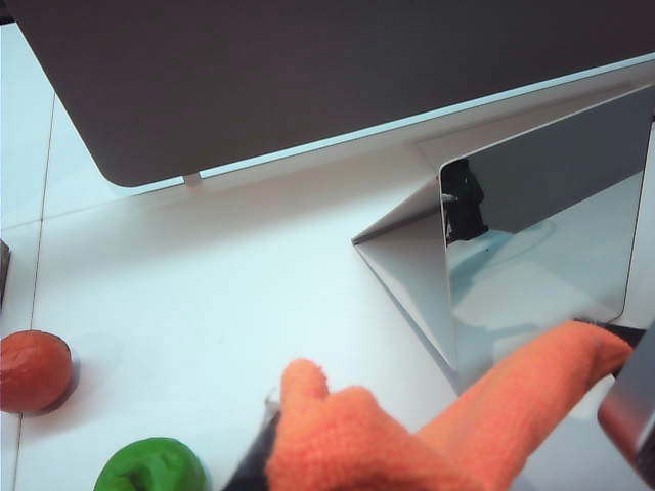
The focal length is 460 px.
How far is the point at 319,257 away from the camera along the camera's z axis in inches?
21.81

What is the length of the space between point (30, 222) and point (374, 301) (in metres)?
0.47

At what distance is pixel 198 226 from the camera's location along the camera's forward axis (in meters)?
0.60

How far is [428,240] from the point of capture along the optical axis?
0.55 metres

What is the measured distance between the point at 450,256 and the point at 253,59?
14.00 inches

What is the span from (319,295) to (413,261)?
115 mm

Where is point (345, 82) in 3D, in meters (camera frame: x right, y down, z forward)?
(0.012, -0.217, 0.614)

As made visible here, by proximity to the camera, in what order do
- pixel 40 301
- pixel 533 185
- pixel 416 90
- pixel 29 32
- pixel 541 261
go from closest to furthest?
pixel 533 185 → pixel 541 261 → pixel 29 32 → pixel 40 301 → pixel 416 90

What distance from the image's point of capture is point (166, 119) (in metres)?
0.57

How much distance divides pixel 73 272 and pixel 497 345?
48.7 centimetres

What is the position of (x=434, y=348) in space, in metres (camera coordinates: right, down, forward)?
(0.098, 0.102, 0.465)

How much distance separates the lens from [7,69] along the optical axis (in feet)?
3.03

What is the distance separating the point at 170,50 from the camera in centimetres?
51.1

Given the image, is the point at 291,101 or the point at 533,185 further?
the point at 291,101

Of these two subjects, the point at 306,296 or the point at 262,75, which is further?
the point at 262,75

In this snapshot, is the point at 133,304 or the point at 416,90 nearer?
the point at 133,304

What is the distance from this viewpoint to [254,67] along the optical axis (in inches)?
21.93

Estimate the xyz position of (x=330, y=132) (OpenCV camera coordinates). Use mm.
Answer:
(-9, -163, 664)

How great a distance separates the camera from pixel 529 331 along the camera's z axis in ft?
1.43

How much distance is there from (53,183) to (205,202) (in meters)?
0.24

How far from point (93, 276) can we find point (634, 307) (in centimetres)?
60.1

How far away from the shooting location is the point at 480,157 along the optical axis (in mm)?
317

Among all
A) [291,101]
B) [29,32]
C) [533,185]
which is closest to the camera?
[533,185]
